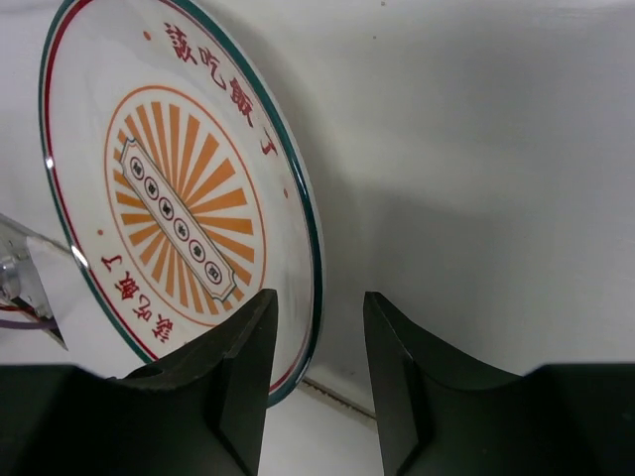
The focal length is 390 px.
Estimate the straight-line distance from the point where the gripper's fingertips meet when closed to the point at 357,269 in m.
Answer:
0.019

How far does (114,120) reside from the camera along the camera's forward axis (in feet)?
0.655

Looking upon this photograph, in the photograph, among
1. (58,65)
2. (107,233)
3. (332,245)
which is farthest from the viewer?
(107,233)

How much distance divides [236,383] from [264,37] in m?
0.117

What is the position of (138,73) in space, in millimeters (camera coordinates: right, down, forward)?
(-85, -77, 176)

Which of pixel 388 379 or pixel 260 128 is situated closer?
pixel 388 379

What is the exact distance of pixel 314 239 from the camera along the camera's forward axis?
143 mm

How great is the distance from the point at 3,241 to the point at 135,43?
292mm

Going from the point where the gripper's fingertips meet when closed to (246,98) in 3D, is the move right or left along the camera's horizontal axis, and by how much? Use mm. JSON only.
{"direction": "left", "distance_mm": 26}

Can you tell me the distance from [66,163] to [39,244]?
131 mm

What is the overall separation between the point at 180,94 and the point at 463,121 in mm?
119

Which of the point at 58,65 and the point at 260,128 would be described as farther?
the point at 58,65

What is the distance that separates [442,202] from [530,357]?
5.7 centimetres

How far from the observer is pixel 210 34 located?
13.9 centimetres

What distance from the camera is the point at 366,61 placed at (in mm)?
121

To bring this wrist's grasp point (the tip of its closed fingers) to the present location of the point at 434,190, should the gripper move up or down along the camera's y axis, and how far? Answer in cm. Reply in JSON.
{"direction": "up", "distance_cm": 3.8}

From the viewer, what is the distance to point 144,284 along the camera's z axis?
0.779 feet

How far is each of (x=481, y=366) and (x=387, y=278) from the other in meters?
0.070

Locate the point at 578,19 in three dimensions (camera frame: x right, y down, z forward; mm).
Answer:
(59, -52, 89)

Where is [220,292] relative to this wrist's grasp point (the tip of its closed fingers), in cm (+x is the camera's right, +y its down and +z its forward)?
(-5.0, 0.4, 5.0)

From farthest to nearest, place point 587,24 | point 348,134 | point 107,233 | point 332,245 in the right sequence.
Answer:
point 107,233 > point 332,245 > point 348,134 > point 587,24

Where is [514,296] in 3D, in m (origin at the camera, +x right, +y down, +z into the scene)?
(0.059, 0.017, 0.120)

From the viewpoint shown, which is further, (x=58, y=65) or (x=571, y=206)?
(x=58, y=65)

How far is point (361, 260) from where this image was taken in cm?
14.8

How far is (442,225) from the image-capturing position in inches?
4.94

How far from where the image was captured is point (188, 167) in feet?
0.594

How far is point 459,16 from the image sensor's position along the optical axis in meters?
0.102
